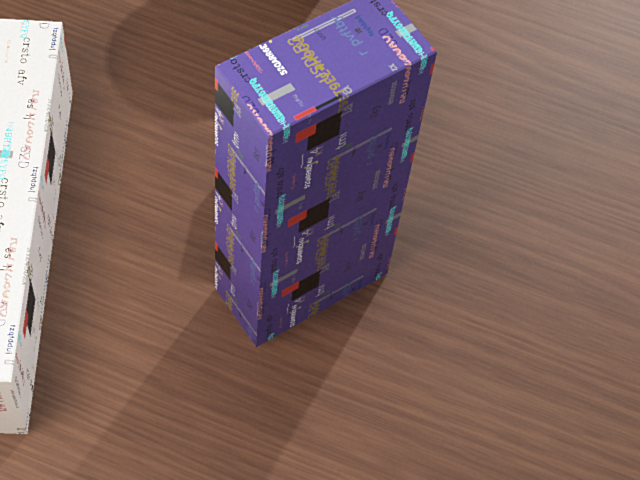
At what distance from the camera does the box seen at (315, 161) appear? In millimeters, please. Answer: 596
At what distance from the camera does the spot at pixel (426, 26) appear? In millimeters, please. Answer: 839
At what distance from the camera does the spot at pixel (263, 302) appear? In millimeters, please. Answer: 683
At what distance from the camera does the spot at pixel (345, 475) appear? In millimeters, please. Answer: 693
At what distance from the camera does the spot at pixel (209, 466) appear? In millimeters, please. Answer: 691
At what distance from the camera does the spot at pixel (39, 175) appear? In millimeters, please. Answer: 693
